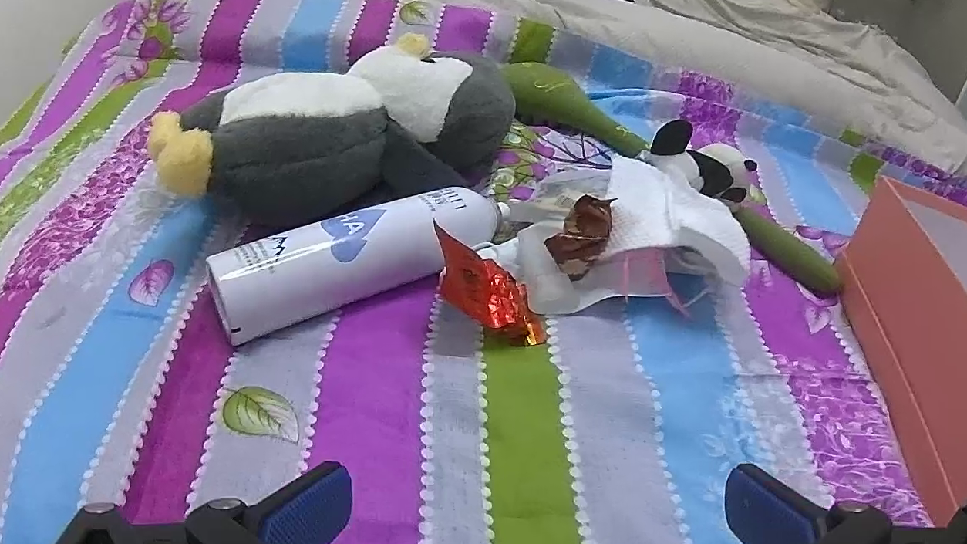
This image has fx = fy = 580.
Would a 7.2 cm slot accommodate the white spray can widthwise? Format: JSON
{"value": true}
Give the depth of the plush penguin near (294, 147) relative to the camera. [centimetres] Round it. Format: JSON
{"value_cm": 35}
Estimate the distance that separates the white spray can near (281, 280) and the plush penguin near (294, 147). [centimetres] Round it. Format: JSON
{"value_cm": 10}
